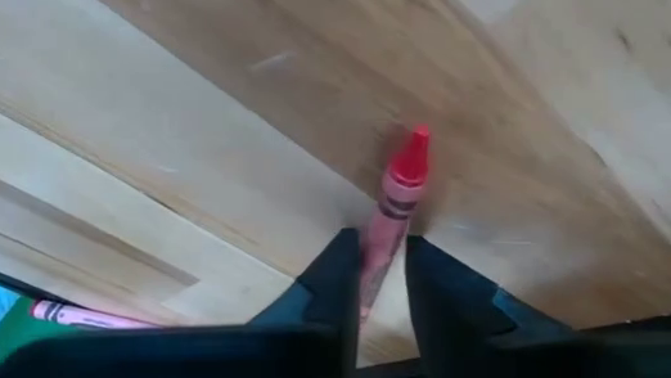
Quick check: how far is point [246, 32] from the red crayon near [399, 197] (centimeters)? about 4.4 cm
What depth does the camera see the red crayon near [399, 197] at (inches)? about 3.5 in
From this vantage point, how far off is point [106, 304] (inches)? about 7.5 in
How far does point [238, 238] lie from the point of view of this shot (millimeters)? about 121 mm
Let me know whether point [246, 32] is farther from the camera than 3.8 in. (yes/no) no
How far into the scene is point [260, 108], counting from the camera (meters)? about 0.082 m
